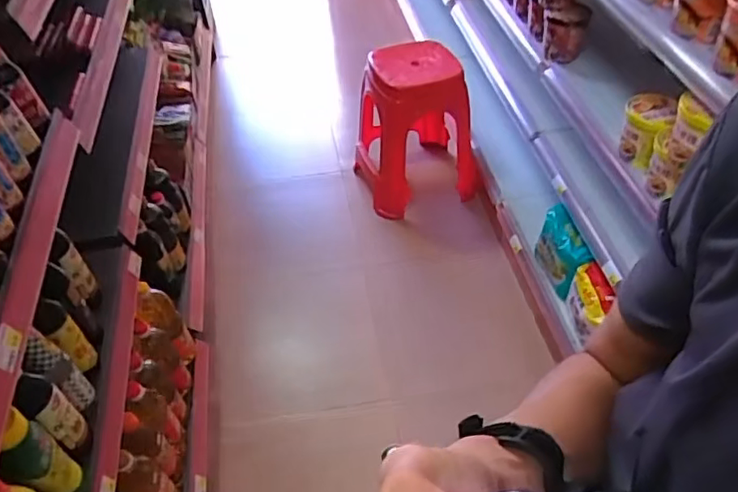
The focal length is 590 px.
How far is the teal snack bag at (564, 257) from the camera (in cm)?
148.1
